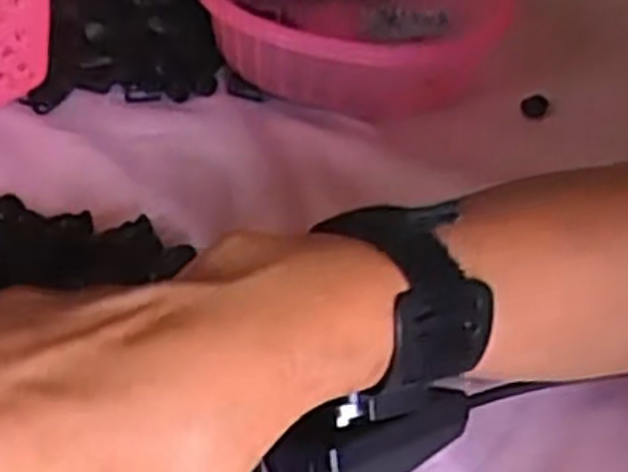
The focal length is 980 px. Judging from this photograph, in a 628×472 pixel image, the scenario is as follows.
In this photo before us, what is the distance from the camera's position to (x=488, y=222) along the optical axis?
29.7 cm

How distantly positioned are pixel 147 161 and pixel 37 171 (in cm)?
5.3

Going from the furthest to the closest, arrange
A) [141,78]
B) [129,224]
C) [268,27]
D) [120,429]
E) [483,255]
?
1. [141,78]
2. [268,27]
3. [129,224]
4. [483,255]
5. [120,429]

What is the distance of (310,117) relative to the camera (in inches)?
20.27

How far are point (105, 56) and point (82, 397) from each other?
0.332m

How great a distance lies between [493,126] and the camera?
1.702ft

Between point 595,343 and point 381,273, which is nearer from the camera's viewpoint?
point 381,273

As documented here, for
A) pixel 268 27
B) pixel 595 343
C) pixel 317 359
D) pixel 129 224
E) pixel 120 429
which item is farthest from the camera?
pixel 268 27

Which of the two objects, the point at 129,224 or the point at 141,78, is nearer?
the point at 129,224

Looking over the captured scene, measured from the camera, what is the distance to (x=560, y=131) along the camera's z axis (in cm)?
53.7

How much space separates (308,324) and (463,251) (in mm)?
64

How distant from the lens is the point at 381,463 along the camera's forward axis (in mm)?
305

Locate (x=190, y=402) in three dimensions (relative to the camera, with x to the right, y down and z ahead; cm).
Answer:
(-3.0, 4.0, 23.2)

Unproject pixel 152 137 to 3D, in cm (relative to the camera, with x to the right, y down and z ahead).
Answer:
(-8.1, -4.9, 49.0)

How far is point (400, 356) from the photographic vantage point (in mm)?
272

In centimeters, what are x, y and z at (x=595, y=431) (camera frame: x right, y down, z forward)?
(10.3, 7.2, 36.2)

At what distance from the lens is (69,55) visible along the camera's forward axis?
1.724 feet

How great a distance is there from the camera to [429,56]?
0.491 meters

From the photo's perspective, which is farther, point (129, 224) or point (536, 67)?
point (536, 67)

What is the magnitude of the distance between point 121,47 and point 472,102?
18.9cm

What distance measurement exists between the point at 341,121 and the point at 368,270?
0.823 feet

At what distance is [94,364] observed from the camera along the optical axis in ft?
0.771
